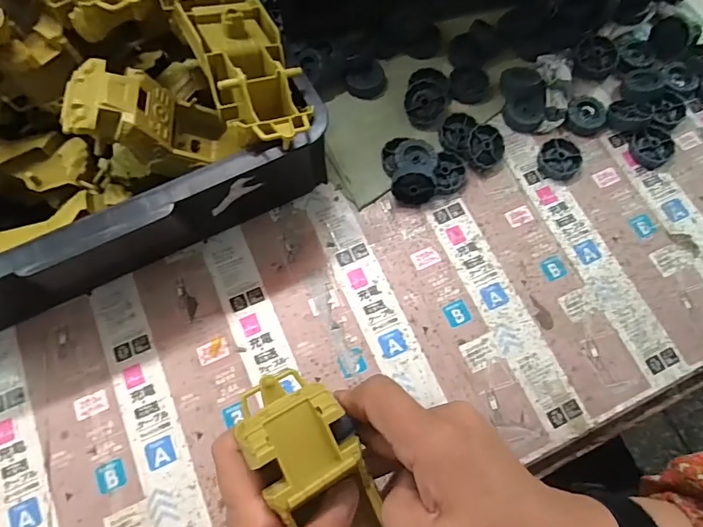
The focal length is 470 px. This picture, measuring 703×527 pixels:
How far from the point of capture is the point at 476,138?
41.9 cm

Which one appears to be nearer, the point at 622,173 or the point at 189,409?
the point at 189,409

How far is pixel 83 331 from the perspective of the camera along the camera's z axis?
0.393 meters

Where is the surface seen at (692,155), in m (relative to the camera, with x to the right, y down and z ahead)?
(0.324, -0.102, 0.423)

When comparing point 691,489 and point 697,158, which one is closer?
point 691,489

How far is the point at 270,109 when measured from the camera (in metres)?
0.339

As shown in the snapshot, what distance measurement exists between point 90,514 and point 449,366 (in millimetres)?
281

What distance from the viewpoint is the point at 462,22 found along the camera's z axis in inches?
18.35

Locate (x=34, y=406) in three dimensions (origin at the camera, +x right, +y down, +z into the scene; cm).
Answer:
(-23.8, 10.8, 37.1)

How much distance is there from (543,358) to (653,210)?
176mm

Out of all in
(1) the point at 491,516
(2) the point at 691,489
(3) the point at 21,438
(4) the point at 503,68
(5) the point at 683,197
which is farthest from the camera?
(4) the point at 503,68

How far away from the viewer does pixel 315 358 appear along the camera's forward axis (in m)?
0.377

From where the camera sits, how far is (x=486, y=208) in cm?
42.0

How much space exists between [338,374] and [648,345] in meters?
0.255

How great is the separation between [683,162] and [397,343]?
1.057ft

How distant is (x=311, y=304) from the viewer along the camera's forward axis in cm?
39.2

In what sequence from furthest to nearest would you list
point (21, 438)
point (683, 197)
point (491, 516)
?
point (683, 197), point (21, 438), point (491, 516)

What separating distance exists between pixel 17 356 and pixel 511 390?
15.37 inches

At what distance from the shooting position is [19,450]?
36.2 cm

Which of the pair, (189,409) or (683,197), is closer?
(189,409)

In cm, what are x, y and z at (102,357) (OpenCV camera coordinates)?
(-19.5, 7.4, 38.4)

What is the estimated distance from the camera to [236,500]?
0.242m

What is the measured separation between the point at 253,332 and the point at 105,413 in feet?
0.403
